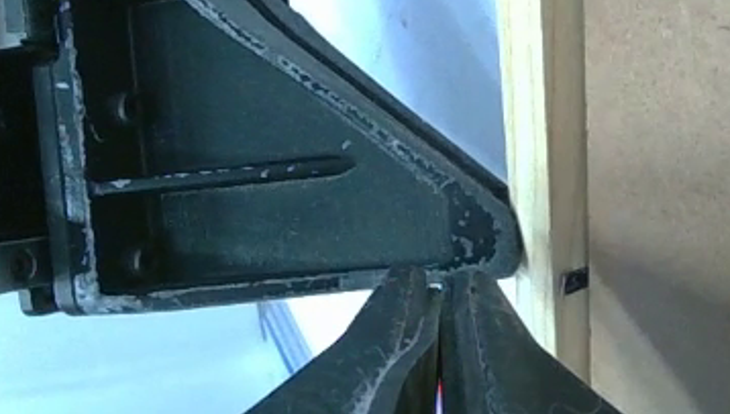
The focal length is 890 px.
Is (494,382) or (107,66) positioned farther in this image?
(107,66)

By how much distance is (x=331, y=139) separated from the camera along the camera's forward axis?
6.75 inches

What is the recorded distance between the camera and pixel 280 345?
2.151ft

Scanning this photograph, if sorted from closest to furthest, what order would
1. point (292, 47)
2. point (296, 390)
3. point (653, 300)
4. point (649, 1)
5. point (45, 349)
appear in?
point (296, 390)
point (649, 1)
point (653, 300)
point (292, 47)
point (45, 349)

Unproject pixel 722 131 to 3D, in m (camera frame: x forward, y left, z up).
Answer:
(0.115, -0.049, 0.010)

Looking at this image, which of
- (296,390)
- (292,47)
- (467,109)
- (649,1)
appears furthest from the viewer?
(467,109)

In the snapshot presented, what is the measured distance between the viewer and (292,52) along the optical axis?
0.17 m

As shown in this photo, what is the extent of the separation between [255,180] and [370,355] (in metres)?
0.08

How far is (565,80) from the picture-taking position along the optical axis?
14.3cm

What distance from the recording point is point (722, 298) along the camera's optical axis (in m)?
0.12

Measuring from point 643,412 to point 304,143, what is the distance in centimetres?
8.1

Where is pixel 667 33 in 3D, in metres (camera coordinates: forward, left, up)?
(0.121, -0.043, 0.024)

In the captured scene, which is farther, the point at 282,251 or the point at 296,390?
the point at 282,251

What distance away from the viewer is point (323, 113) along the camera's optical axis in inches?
6.75

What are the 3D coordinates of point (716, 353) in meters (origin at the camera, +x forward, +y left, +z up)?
(0.130, -0.054, -0.022)

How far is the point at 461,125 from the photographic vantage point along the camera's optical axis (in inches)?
8.40

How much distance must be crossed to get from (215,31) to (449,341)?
0.09m

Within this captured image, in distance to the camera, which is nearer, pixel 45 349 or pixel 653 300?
pixel 653 300

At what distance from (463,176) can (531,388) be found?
0.08m

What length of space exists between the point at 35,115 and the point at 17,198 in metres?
0.02

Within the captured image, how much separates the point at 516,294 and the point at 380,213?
1.21 inches

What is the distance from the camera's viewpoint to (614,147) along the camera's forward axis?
0.463 feet

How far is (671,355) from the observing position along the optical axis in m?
0.14
